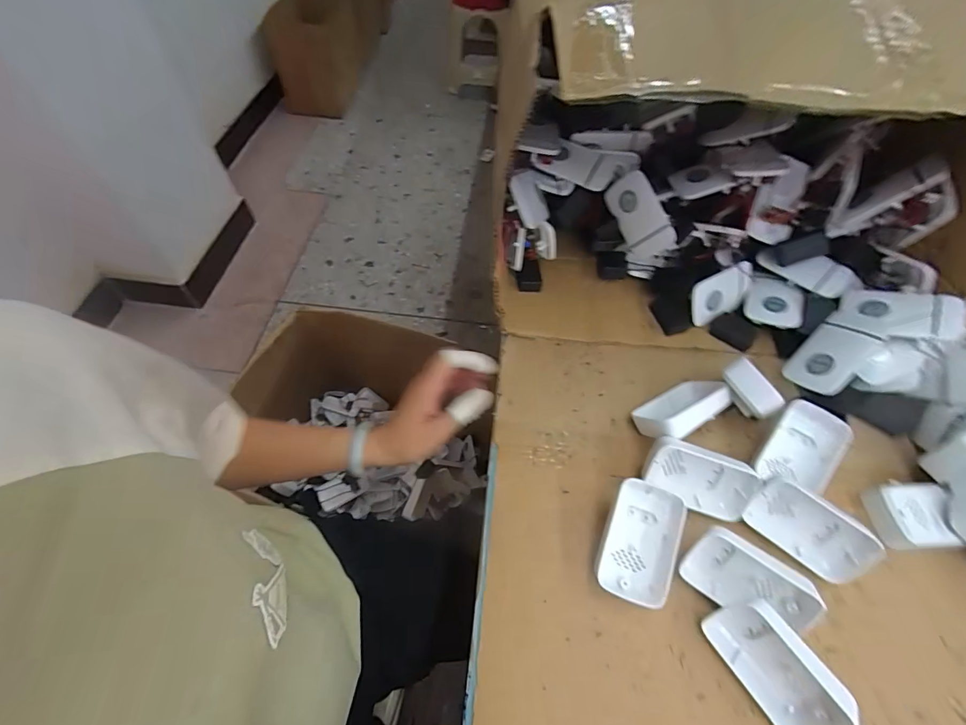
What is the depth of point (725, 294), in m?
0.515
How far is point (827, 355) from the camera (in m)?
0.449
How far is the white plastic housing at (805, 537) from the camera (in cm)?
38.6
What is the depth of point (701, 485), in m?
0.395
